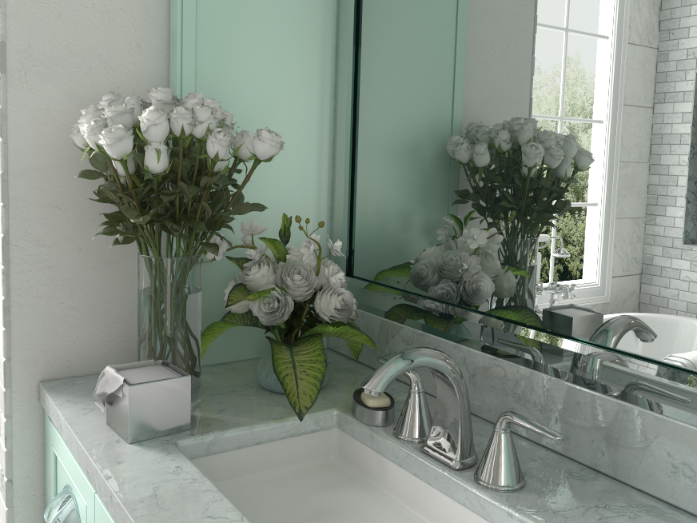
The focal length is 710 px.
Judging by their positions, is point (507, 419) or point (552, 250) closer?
point (507, 419)

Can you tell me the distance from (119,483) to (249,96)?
946 mm

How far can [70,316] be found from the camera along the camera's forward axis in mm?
1597

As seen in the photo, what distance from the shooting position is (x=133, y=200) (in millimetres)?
1367

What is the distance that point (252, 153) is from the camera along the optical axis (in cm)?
138

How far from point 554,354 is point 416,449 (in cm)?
30

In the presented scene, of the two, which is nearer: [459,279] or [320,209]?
[459,279]

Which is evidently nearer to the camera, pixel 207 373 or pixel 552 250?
pixel 552 250

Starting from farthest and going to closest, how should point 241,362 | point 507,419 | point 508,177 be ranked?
point 241,362
point 508,177
point 507,419

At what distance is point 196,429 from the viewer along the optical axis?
134cm

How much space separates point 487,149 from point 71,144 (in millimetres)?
895

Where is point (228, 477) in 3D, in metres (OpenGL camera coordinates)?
(-0.23, -0.41, -1.36)

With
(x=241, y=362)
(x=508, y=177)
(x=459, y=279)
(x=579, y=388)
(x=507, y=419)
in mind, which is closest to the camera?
(x=507, y=419)

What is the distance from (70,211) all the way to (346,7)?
828 mm

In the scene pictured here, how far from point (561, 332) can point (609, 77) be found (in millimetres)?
448

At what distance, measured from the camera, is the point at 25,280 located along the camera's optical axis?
1.53 meters

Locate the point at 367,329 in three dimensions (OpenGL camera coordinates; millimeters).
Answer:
(46, -166, -1759)

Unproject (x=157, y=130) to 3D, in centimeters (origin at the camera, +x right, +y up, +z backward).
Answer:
(-35, 24, -128)

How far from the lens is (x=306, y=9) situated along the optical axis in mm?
1744

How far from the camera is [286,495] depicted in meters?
1.33

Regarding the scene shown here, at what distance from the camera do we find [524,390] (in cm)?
134

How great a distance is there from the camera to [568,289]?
1.25 meters

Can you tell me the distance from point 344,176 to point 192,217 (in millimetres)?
517
